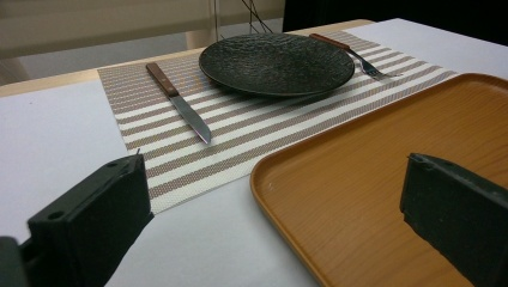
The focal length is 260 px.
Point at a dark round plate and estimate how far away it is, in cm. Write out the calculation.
Location: (279, 65)
Edges: (200, 65), (352, 65)
Span in the image = 352 - 200 = 152 px
Real span ≈ 20.2 cm
Distance from the camera = focal length × real span / span in the image = 260 × 20.2 / 152 = 34.6 cm
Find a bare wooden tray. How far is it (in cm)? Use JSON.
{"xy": [327, 183], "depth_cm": 20.8}
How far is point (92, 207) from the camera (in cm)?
6.3
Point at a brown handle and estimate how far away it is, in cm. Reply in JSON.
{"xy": [156, 72], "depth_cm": 35.2}
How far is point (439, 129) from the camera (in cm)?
27.2
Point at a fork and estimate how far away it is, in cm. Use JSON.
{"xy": [369, 68], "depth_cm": 39.3}
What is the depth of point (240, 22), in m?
1.592
